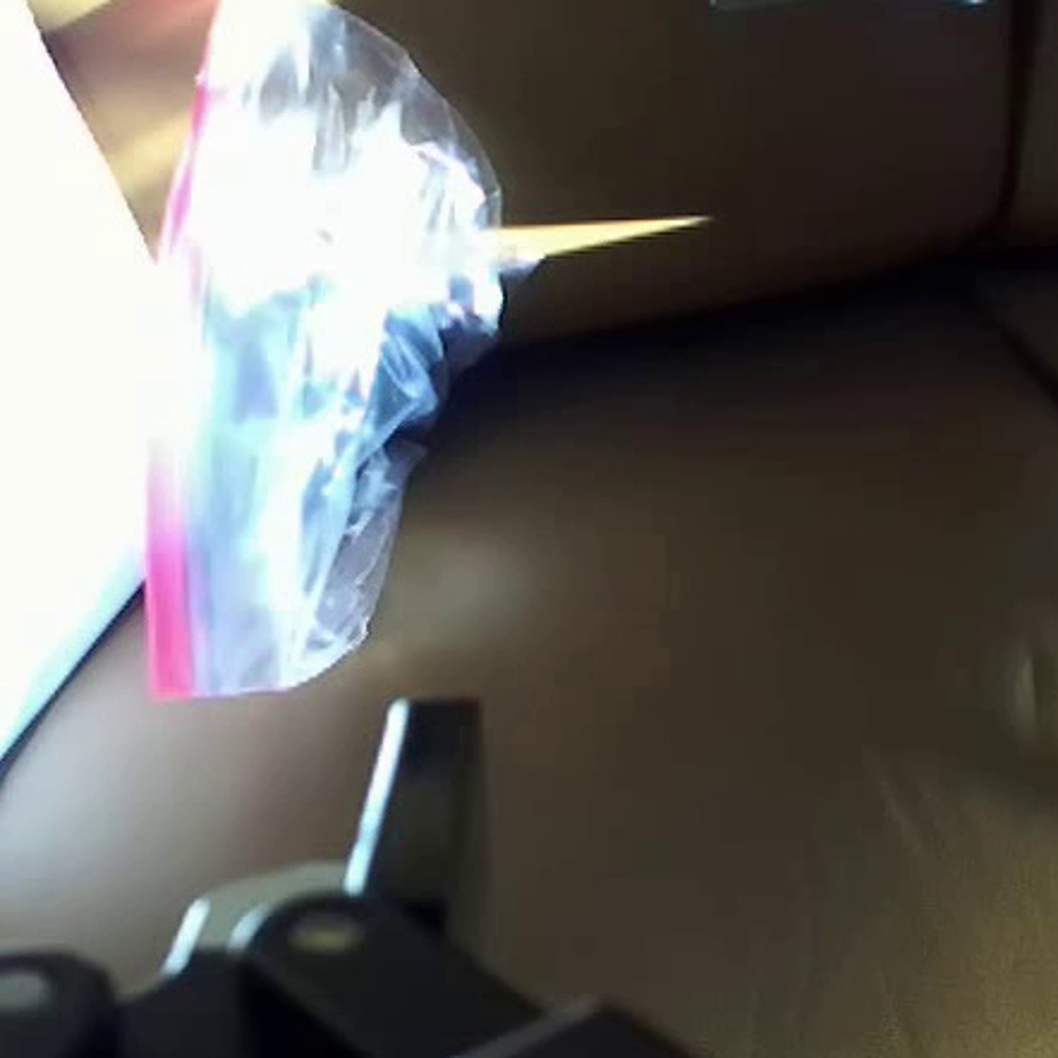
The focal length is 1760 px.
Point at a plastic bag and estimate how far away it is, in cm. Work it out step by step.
Pixel: (338, 204)
Edges: (314, 673), (342, 13)
Span in the image = sqrt((342 - 314)**2 + (673 - 13)**2) = 661 px
True span ~ 24.8 cm
Distance from the camera = focal length * true span / span in the image = 1760 * 24.8 / 661 = 66.0 cm
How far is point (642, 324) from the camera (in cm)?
85.6
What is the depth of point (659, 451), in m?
0.785
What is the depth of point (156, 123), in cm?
65.8
